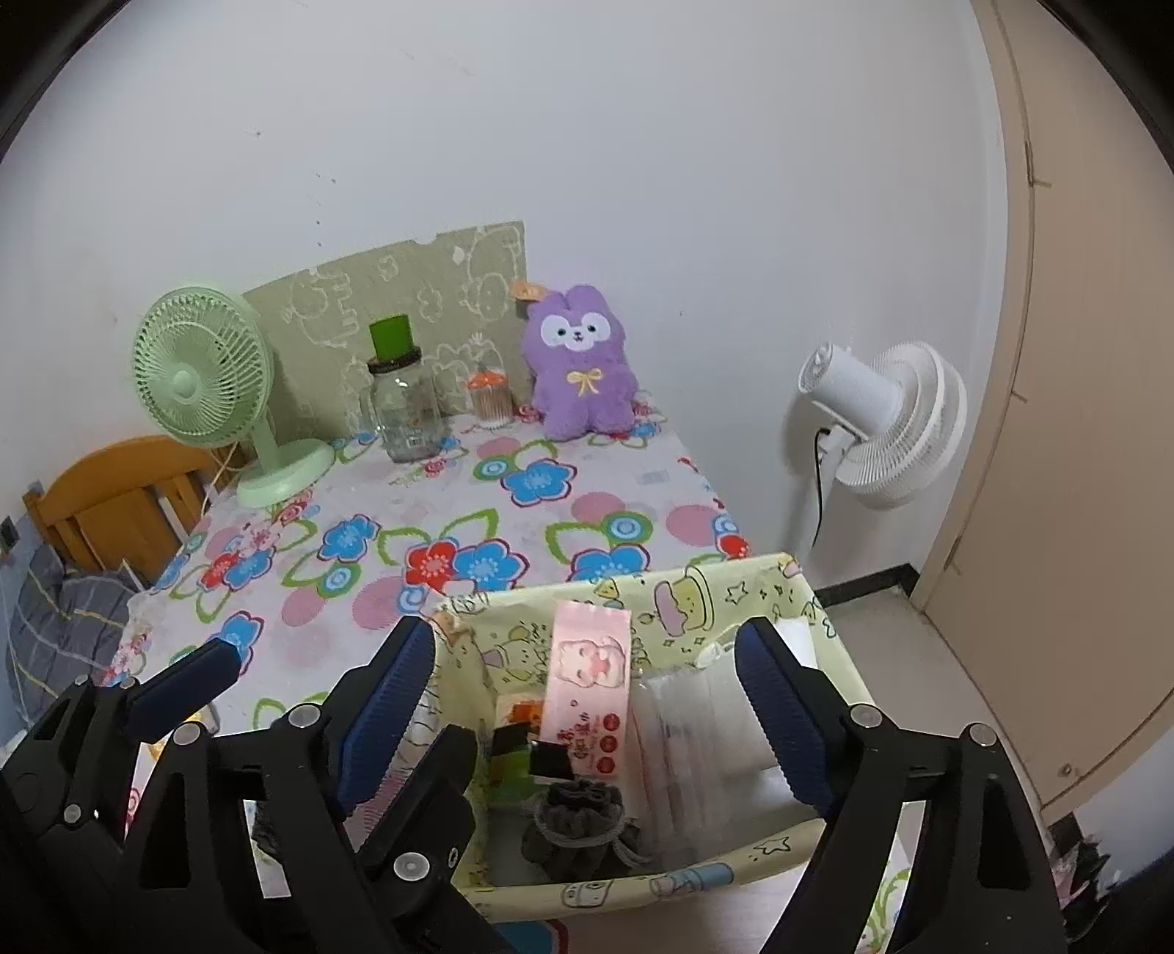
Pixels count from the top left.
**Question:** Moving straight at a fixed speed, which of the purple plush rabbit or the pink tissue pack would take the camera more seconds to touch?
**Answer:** the purple plush rabbit

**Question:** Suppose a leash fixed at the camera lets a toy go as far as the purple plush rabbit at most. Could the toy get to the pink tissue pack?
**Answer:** yes

